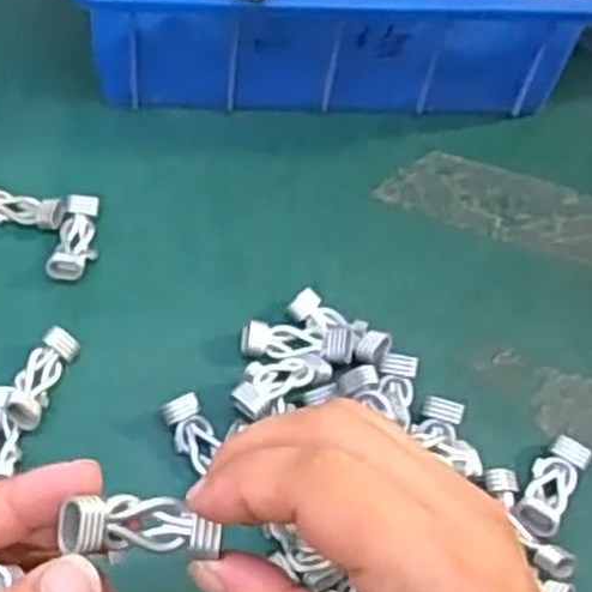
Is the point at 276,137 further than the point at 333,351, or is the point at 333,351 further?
the point at 276,137

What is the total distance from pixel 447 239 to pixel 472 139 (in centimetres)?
6.5

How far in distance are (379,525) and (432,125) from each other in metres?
0.297

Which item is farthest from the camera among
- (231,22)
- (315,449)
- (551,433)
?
(231,22)

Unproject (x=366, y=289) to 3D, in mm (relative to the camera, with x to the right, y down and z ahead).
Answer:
(30, -2, 401)

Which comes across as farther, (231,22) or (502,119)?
(502,119)

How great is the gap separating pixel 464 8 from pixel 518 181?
0.276 feet

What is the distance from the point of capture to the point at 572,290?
413mm

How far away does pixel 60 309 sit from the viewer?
1.236 feet

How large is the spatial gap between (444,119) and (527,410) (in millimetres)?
161

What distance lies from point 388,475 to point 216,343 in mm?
173

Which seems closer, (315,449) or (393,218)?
(315,449)

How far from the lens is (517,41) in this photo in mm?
430

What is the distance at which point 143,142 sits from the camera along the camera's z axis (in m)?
0.436

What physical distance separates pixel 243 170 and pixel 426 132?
9.4 centimetres

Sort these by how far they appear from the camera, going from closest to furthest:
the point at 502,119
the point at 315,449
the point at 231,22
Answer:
1. the point at 315,449
2. the point at 231,22
3. the point at 502,119

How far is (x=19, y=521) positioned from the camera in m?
0.222

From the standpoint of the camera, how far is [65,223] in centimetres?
39.7

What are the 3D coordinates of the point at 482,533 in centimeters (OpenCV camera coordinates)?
(4.2, 5.5, 20.9)

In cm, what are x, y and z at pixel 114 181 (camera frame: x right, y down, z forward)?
(-8.5, -5.3, 41.9)

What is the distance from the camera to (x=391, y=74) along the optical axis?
0.442m

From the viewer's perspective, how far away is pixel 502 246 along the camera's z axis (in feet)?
1.386

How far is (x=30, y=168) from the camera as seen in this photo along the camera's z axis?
42.1 cm
